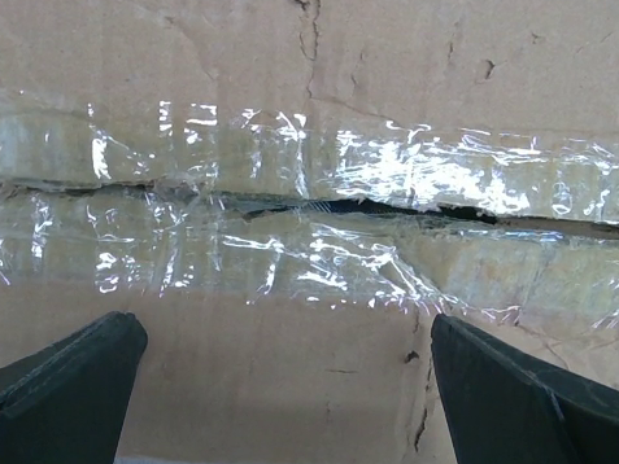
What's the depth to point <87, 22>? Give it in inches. 5.4 in.
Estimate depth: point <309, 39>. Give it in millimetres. Roughly 145 mm from the viewpoint.
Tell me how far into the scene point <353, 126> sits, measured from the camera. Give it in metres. Estimated at 0.149 m.
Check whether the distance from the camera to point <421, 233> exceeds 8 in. Nope
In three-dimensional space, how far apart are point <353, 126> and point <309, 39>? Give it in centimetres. Roughly 2.7 cm.
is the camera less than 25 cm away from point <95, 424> Yep
